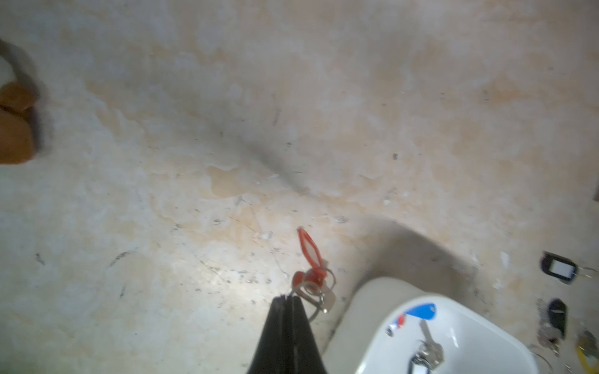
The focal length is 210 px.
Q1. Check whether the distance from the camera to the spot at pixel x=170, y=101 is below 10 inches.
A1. yes

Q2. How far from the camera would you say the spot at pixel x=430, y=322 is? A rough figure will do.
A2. Maybe 9 inches.

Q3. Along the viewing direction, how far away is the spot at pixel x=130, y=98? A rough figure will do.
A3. Depth: 7 inches.

